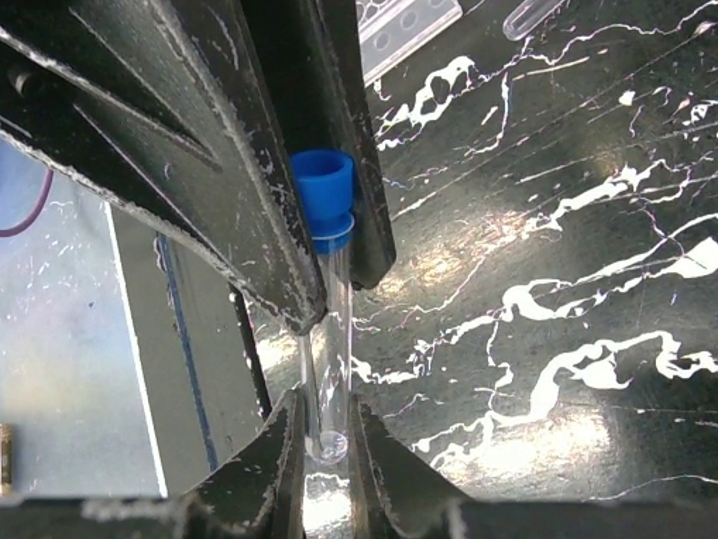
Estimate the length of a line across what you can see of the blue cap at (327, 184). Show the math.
True size ≈ 1.8 cm
Opposite edges: (319, 150), (343, 246)
Size in the image = √((343 − 319)² + (246 − 150)²) = 99 px
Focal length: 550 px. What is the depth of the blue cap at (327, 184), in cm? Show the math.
Depth = focal length × true size / size in the image = 550 × 1.8 / 99 = 10.0 cm
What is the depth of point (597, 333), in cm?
24.8
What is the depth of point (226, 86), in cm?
8.1
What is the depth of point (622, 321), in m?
0.243
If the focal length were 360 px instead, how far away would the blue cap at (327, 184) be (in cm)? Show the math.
Depth = focal length × true size / size in the image = 360 × 1.8 / 99 = 6.5 cm
